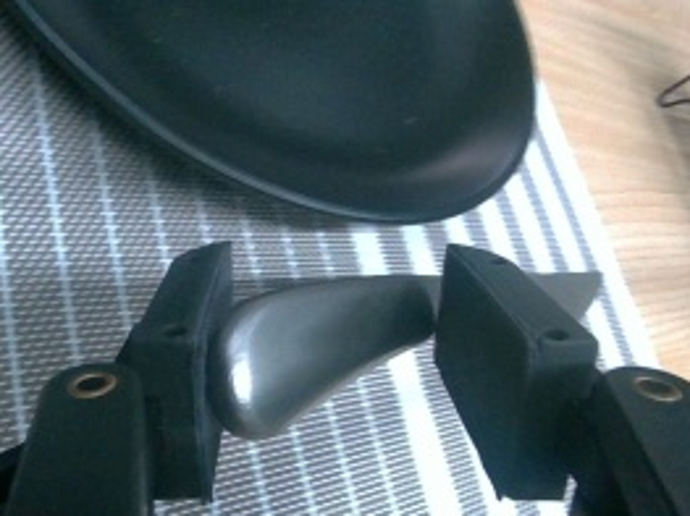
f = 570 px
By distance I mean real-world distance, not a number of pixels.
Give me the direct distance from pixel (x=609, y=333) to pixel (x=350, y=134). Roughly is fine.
Roughly 14 centimeters in a straight line.

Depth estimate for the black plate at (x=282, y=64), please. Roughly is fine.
Close to 18 centimeters.

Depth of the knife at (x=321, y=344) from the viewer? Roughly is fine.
I'd say 10 centimeters.

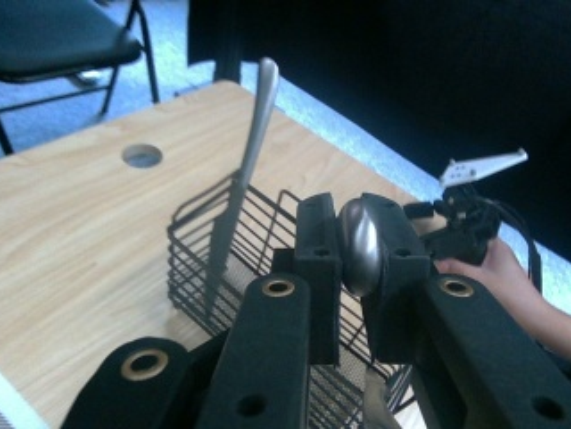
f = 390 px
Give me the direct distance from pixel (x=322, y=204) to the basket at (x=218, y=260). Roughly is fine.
Roughly 25 centimeters in a straight line.

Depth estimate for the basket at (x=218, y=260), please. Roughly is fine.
Close to 34 centimeters.

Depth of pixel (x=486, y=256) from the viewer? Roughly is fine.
I'd say 45 centimeters.

